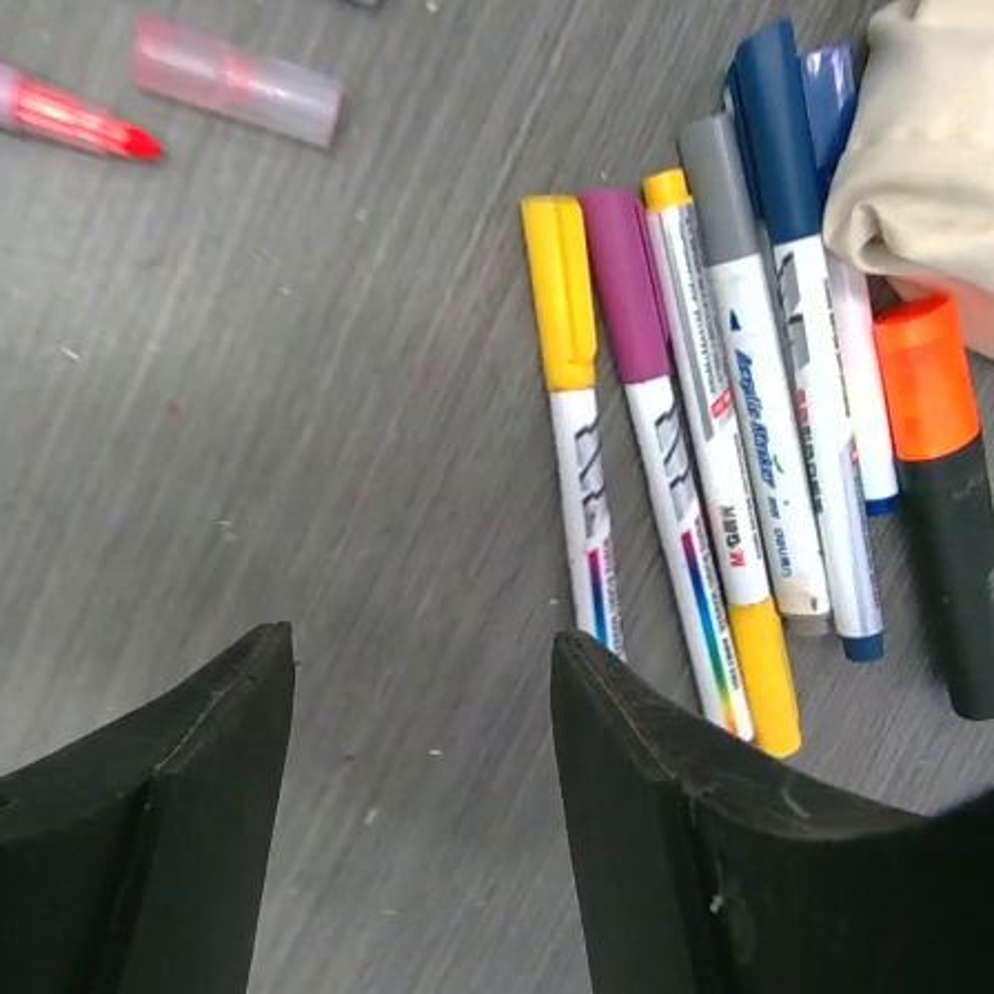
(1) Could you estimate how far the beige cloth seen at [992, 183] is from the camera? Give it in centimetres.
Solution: The camera is 15.8 cm from the beige cloth seen at [992, 183].
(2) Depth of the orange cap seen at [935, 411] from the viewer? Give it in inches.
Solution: I'd say 7.7 in.
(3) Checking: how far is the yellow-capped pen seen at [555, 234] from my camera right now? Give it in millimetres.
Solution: Approximately 180 mm.
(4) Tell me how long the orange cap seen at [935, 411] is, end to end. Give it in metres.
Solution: Probably 0.035 m.
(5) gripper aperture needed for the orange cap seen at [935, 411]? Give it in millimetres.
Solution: Close to 18 mm.
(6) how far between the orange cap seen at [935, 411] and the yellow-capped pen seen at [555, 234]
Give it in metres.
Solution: About 0.096 m apart.
